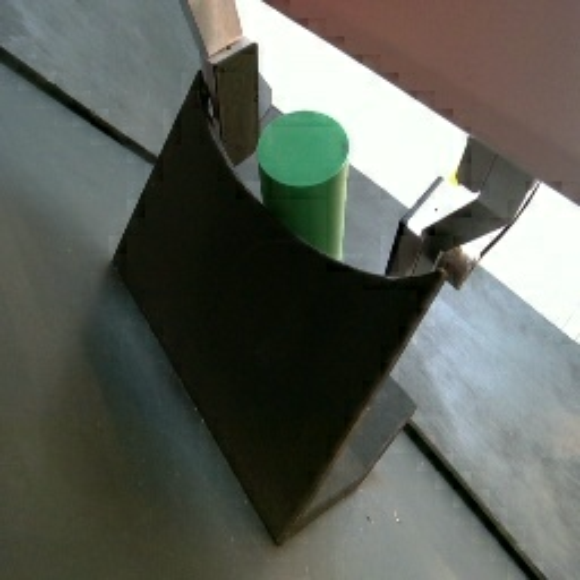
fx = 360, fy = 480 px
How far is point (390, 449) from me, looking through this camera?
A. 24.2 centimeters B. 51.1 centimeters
A
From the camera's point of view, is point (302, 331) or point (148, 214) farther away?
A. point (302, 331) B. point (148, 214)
B
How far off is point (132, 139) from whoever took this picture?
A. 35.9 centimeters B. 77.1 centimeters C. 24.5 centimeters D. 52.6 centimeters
A
